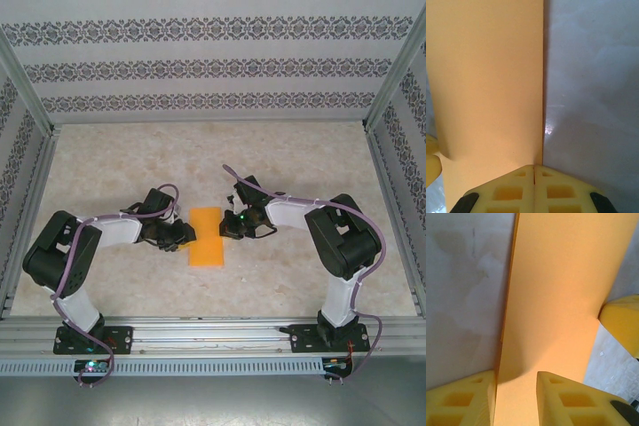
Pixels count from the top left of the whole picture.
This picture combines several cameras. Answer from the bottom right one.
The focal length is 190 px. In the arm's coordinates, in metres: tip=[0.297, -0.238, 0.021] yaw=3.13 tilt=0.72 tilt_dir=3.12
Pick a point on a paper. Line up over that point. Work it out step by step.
Paper: at (567, 289)
Spot straight below the gripper: (507, 373)
Error right in the image ≈ 0.041 m
Error up in the image ≈ 0.036 m
Image right, in the arm's axes = (cos(yaw), sin(yaw)) = (cos(3.13), sin(3.13)) = (-1.000, 0.012)
Image up, in the arm's axes = (-sin(yaw), cos(yaw)) = (-0.012, -1.000)
Move = error right × image right + error up × image up = 0.041 × (-1.000, 0.012) + 0.036 × (-0.012, -1.000) = (-0.041, -0.036) m
Goal = tip + move = (0.297, -0.238) + (-0.041, -0.036) = (0.256, -0.274) m
Length of the move = √((-0.041)² + (-0.036)²) = 0.055 m
Lined up to begin with (within 0.02 m)? 0.055 ≥ 0.02, so no
